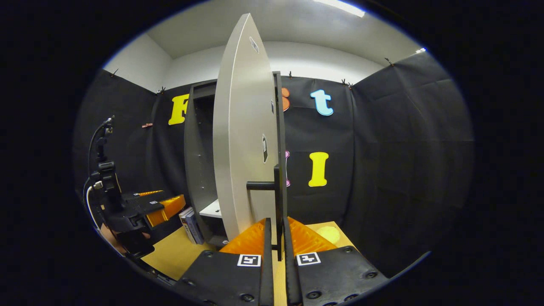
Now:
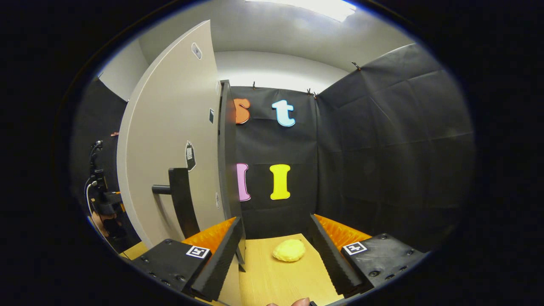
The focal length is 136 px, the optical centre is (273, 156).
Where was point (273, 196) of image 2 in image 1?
[310, 183]
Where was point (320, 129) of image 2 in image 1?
[357, 120]
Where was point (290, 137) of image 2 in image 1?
[328, 125]
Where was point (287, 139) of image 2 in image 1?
[326, 128]
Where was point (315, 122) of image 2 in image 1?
[352, 112]
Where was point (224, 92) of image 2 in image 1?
[277, 83]
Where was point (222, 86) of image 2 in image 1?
[274, 78]
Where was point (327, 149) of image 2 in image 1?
[363, 139]
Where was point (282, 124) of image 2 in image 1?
[321, 113]
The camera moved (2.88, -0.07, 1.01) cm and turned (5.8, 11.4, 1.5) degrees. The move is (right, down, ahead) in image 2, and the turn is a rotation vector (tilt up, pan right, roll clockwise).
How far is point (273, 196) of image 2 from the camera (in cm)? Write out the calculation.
Match in image 1: (310, 183)
Lens distortion: too large to triangulate
Depth ≈ 28.8 cm
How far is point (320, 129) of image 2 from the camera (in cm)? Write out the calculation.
Match in image 1: (357, 120)
Lens distortion: too large to triangulate
Depth ≈ 32.1 cm
